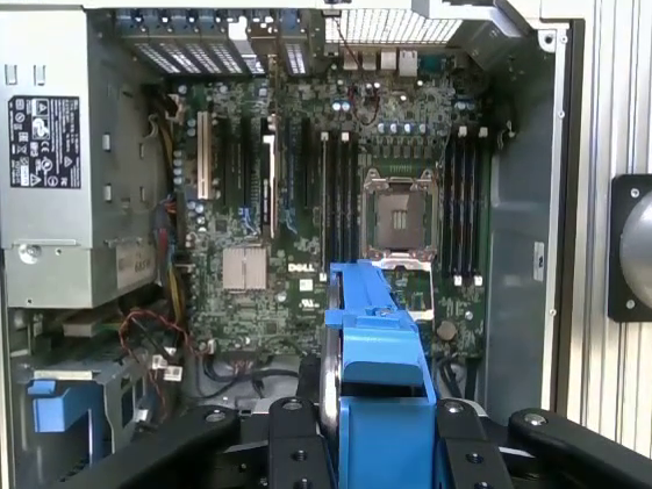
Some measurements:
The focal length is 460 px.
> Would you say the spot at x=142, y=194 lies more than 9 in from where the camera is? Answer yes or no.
Yes.
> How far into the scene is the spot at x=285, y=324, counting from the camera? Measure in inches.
About 19.1 in.
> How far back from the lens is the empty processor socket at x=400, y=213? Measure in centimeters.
About 47.0 cm.
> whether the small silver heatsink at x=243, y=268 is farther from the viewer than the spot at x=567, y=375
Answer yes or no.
Yes.
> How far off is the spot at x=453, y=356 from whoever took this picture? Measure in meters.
About 0.493 m.
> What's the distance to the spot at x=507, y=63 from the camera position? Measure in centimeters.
About 38.8 cm.
